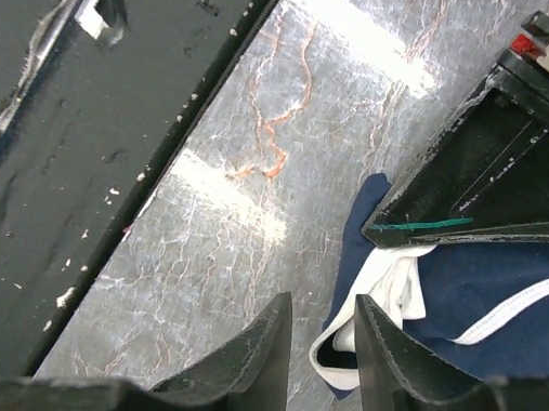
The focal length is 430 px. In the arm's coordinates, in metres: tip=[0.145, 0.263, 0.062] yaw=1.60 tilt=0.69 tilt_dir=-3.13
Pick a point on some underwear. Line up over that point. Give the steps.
Underwear: pixel (547, 305)
Going straight down, the gripper lands at: (321, 271)
Offset right in the image ≈ 0.105 m
Offset up in the image ≈ -0.015 m
Image right, in the arm's axes = (cos(yaw), sin(yaw)) = (cos(1.60), sin(1.60)) = (-0.029, 1.000)
Image up, in the arm's axes = (-sin(yaw), cos(yaw)) = (-1.000, -0.029)
Move = offset right × image right + offset up × image up = 0.105 × (-0.029, 1.000) + (-0.015) × (-1.000, -0.029) = (0.012, 0.105) m
New position = tip + move = (0.145, 0.263) + (0.012, 0.105) = (0.157, 0.368) m
Length of the move = √(0.012² + 0.105²) = 0.106 m
Lined up before the move (within 0.02 m)? 0.106 ≥ 0.02, so no
